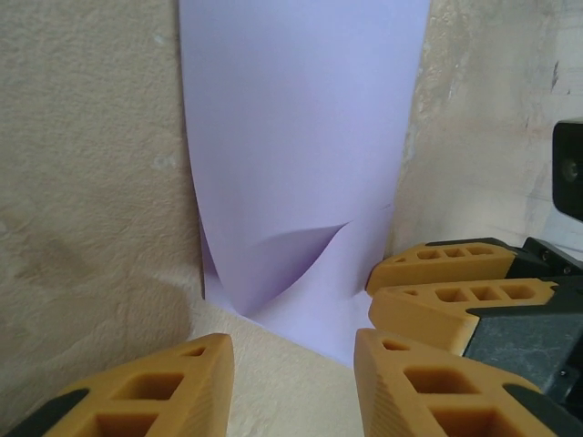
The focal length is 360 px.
Prompt: Tell me the end-effector-frame translation to the paper at x=298, y=86.
Response: right: 0.002 m, then up: 0.061 m, then forward: 0.037 m

